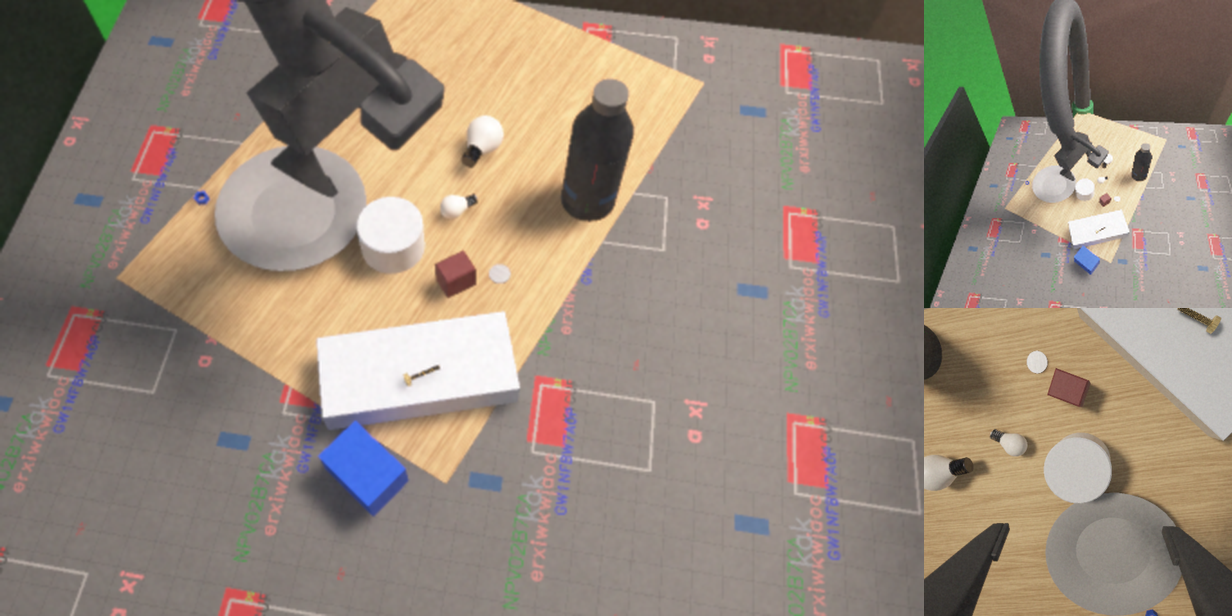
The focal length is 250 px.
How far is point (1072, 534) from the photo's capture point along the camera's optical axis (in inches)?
10.87

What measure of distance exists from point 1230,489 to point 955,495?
302 mm

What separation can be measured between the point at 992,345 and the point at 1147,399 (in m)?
0.162

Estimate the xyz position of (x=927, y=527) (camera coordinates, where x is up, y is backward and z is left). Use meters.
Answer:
(-0.079, -0.303, 0.182)

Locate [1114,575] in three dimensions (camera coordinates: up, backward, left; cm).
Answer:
(-13.2, -28.8, -4.2)

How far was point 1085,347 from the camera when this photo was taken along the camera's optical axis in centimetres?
23.9

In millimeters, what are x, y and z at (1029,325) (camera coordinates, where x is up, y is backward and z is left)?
(132, -240, 47)

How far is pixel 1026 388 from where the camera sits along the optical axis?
253 mm

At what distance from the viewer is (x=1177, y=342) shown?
200 mm

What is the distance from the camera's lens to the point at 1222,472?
0.253 m

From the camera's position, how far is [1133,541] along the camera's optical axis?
10.84 inches

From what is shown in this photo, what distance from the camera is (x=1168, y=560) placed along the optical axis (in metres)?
0.268

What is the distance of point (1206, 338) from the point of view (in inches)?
7.75

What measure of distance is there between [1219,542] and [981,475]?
27.4cm

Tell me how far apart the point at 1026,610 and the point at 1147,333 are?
13.31 inches

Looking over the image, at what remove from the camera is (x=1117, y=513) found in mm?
265
